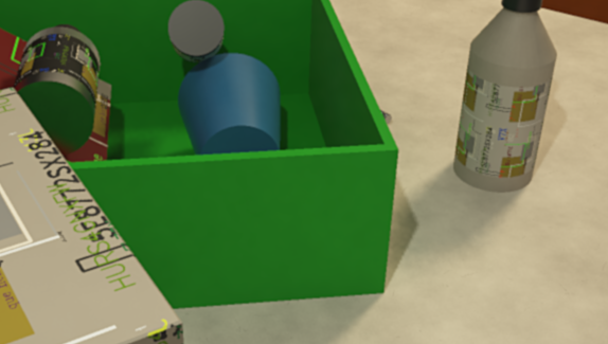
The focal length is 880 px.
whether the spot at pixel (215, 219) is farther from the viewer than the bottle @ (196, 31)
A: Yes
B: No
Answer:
B: No
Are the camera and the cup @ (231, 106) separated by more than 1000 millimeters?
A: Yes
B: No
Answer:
B: No
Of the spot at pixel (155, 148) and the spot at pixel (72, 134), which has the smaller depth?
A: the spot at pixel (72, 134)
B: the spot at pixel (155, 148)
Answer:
A: the spot at pixel (72, 134)
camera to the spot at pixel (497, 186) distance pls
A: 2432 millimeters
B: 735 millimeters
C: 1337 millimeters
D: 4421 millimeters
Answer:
B: 735 millimeters
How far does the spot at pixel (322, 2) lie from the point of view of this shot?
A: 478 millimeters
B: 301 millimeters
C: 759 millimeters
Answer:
C: 759 millimeters
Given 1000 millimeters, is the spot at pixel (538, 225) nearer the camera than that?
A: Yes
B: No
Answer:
A: Yes
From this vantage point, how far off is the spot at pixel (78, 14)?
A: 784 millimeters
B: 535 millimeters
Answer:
A: 784 millimeters
